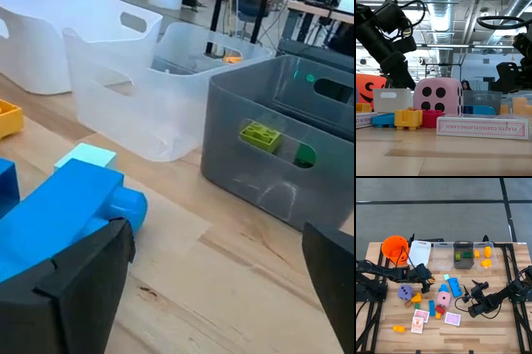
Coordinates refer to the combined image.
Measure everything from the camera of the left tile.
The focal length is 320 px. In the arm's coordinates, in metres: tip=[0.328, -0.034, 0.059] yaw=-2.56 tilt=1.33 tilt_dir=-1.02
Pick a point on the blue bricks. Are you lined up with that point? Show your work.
Blue bricks: at (21, 231)
Spot straight below the gripper: (185, 353)
Offset right in the picture ≈ -0.086 m
Offset up in the picture ≈ 0.034 m
Picture right, in the arm's axes = (cos(yaw), sin(yaw)) = (cos(-2.56), sin(-2.56)) = (-0.836, -0.549)
Picture up, in the arm's axes = (-sin(yaw), cos(yaw)) = (0.549, -0.836)
Move = offset right × picture right + offset up × picture up = -0.086 × (-0.836, -0.549) + 0.034 × (0.549, -0.836) = (0.091, 0.019) m
New position = tip + move = (0.328, -0.034) + (0.091, 0.019) = (0.419, -0.015) m
Distance to move = √(0.091² + 0.019²) = 0.093 m
Lined up (within 0.02 m)? 0.093 ≥ 0.02, so no
